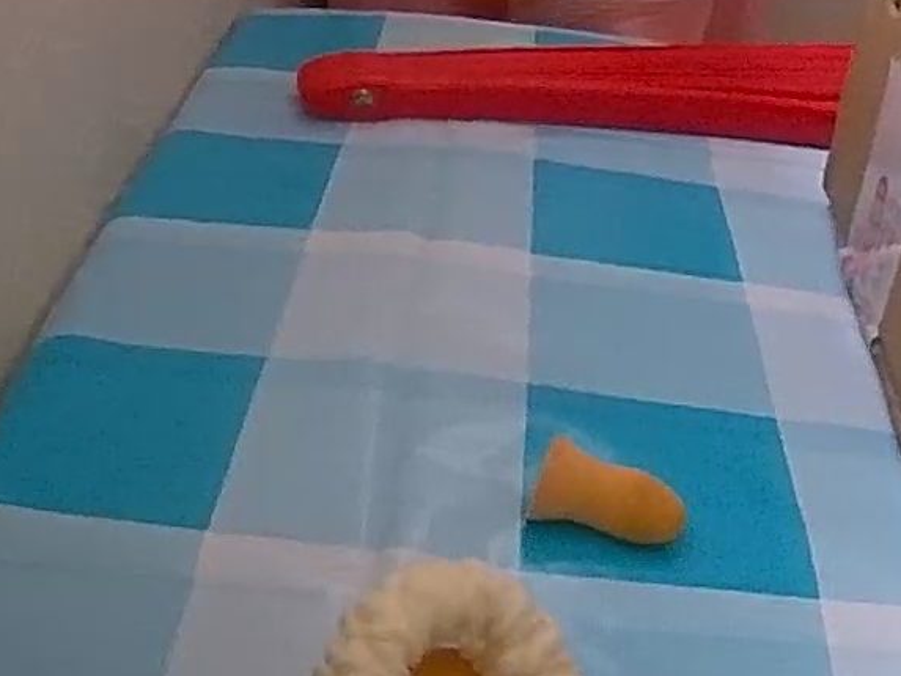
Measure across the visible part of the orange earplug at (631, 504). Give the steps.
Physical size ≈ 2.8 cm
Edges: (539, 475), (684, 521)
Apparent size = √((684 − 539)² + (521 − 475)²) = 152 px
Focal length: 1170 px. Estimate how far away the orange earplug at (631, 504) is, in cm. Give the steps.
Depth = focal length × physical size / apparent size = 1170 × 2.8 / 152 = 21.6 cm
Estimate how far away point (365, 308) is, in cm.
26.5
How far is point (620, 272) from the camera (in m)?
0.284
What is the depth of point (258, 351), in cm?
25.0
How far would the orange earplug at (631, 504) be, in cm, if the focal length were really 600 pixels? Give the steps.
Depth = focal length × physical size / apparent size = 600 × 2.8 / 152 = 11.1 cm
